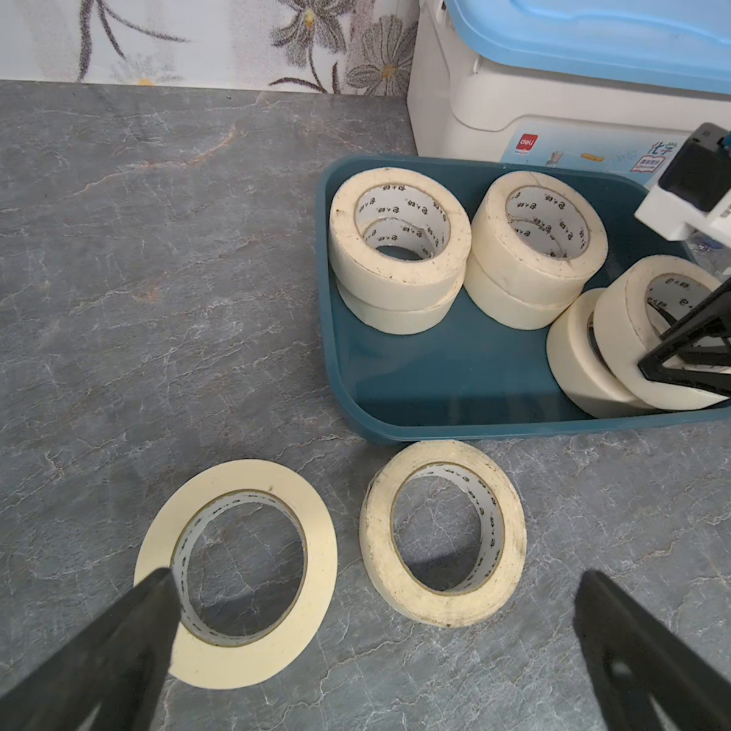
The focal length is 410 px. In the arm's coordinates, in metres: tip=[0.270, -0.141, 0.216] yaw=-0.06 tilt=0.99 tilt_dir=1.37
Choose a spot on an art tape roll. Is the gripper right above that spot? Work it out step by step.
Art tape roll: at (218, 661)
Where the gripper would land: (315, 597)
Error right in the picture: about -0.051 m
Error up in the picture: about -0.028 m
Picture right, in the arm's axes = (cos(yaw), sin(yaw)) = (cos(-0.06), sin(-0.06)) = (0.998, -0.060)
Picture up, in the arm's axes = (-sin(yaw), cos(yaw)) = (0.060, 0.998)
Move = error right * picture right + error up * picture up = -0.051 * (0.998, -0.060) + (-0.028) * (0.060, 0.998) = (-0.053, -0.025) m
Goal = tip + move = (0.270, -0.141) + (-0.053, -0.025) = (0.217, -0.166) m
Length of the move = sqrt((-0.053)^2 + (-0.025)^2) = 0.059 m
Lined up (within 0.02 m)? 0.059 >= 0.02, so no
